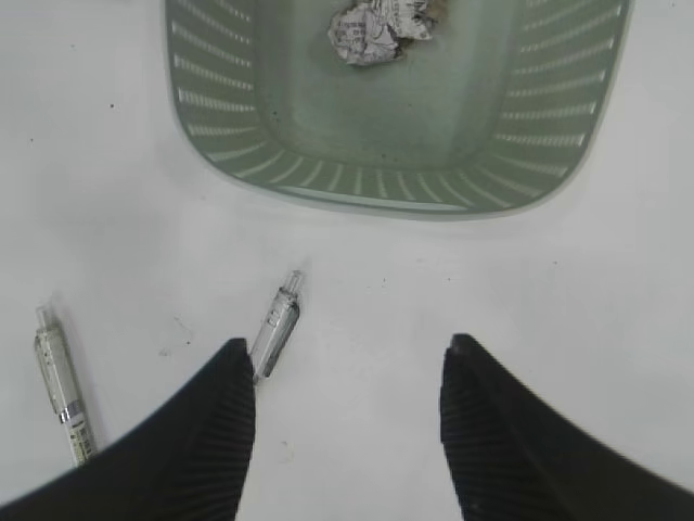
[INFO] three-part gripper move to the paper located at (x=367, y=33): right by 1.4 centimetres / up by 5.8 centimetres / forward by 16.2 centimetres
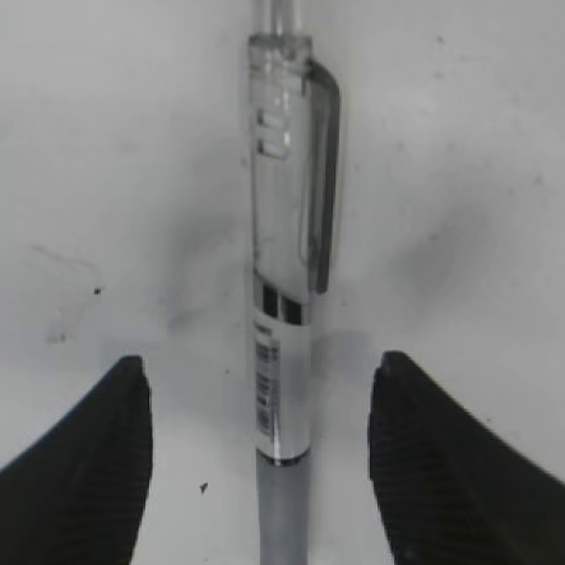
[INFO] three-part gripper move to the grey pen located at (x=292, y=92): right by 0.6 centimetres / up by 5.3 centimetres / forward by 0.4 centimetres
